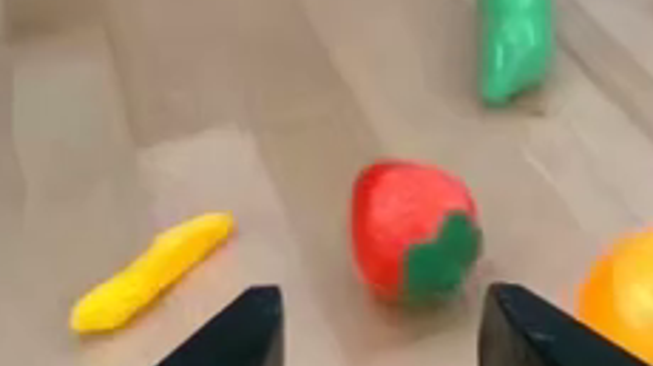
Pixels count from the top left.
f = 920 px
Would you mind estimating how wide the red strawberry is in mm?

40 millimetres

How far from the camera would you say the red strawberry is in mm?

278 millimetres

